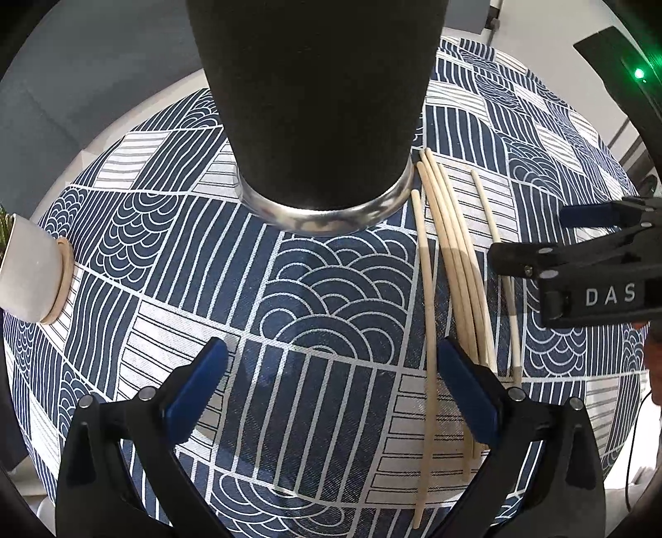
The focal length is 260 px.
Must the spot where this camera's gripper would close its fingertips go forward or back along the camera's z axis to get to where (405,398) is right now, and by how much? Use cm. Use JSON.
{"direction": "back", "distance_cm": 2.5}

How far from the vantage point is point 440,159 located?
162mm

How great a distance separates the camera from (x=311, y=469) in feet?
0.30

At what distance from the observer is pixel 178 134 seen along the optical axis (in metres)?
0.18

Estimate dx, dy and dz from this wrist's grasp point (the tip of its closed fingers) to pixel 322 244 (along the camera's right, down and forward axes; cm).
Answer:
(-0.4, -4.8, 0.5)

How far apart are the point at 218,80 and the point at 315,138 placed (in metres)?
0.05

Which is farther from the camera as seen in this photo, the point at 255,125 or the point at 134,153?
the point at 134,153

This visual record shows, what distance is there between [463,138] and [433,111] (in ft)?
0.13

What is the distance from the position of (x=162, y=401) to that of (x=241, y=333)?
58 millimetres

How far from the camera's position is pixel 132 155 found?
0.17 metres

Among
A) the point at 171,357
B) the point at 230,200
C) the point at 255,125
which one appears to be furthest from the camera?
the point at 230,200

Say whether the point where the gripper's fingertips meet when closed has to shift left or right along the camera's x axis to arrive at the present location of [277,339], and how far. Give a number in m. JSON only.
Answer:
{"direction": "left", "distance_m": 0.025}

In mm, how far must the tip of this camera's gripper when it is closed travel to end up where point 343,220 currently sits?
62

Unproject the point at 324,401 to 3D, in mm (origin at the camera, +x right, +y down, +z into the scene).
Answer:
(-3, 60, 106)

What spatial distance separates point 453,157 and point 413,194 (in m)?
0.06

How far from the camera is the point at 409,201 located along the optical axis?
147 millimetres

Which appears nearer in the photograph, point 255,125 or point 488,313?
point 255,125

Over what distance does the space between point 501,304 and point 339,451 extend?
117 mm

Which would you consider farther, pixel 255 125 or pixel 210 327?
pixel 210 327

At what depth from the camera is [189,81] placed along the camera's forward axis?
0.24 meters

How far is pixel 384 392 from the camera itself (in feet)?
0.35

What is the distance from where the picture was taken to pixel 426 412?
10.2 centimetres

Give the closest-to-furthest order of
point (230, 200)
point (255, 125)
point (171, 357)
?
point (255, 125)
point (171, 357)
point (230, 200)

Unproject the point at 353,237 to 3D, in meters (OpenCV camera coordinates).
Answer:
(0.013, -0.017, 0.137)

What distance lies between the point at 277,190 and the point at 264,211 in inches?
0.85

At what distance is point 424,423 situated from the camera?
10.0 cm

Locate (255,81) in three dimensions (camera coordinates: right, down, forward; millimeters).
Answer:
(-25, -63, 65)
